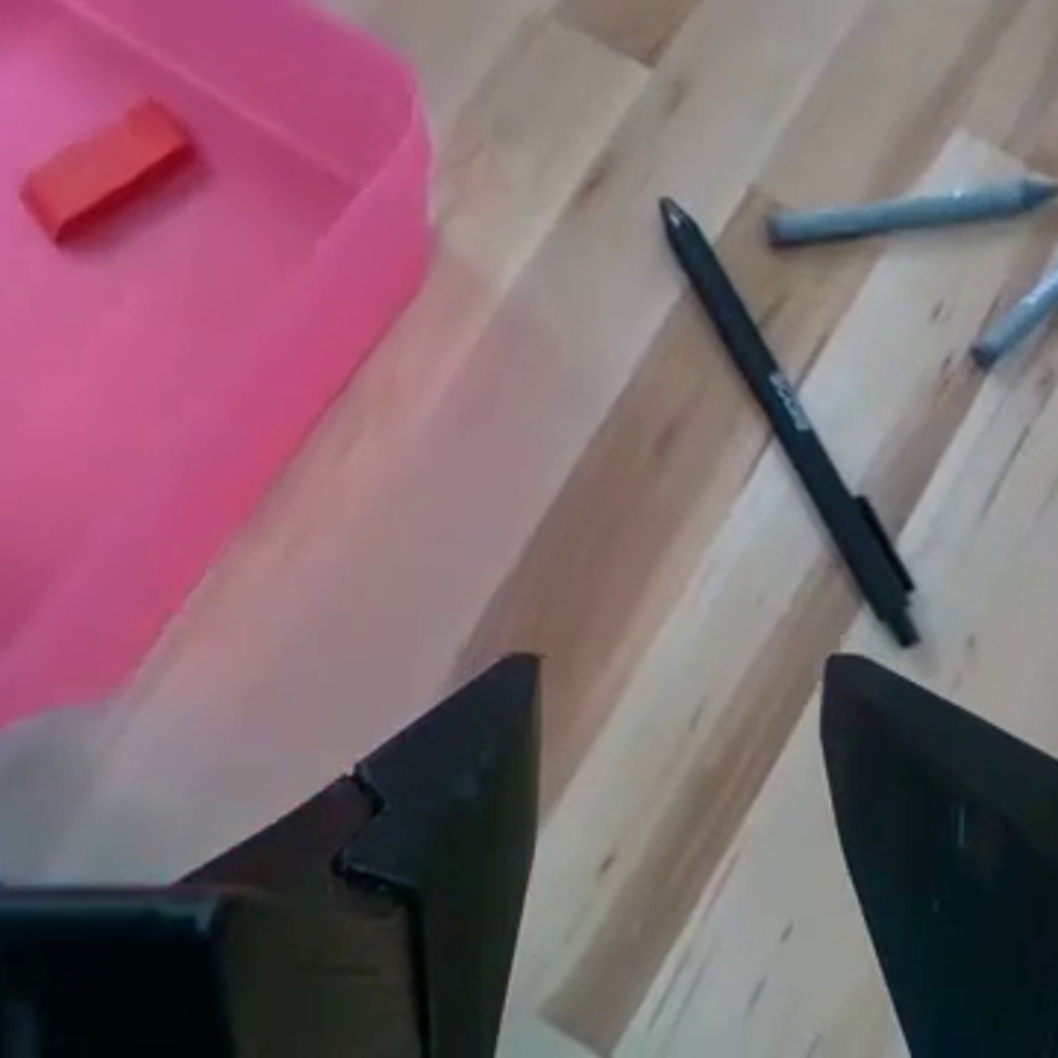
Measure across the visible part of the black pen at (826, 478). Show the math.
True size ≈ 14.1 cm
Opposite edges: (675, 204), (915, 638)
Apparent size = √((915 − 675)² + (638 − 204)²) = 496 px
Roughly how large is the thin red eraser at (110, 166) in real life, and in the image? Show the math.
True size ≈ 4.9 cm
Opposite edges: (34, 214), (177, 126)
Apparent size = √((177 − 34)² + (214 − 126)²) = 168 px
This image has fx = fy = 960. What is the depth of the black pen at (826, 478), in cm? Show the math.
Depth = focal length × true size ÷ apparent size = 960 × 14.1 ÷ 496 = 27.3 cm
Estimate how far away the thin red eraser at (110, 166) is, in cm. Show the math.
Depth = focal length × true size ÷ apparent size = 960 × 4.9 ÷ 168 = 28.0 cm
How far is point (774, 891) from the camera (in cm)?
24.8
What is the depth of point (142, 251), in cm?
28.2
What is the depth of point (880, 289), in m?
0.280
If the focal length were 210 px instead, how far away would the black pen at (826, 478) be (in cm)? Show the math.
Depth = focal length × true size ÷ apparent size = 210 × 14.1 ÷ 496 = 6.0 cm
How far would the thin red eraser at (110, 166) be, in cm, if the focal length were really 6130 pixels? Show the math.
Depth = focal length × true size ÷ apparent size = 6130 × 4.9 ÷ 168 = 178.8 cm
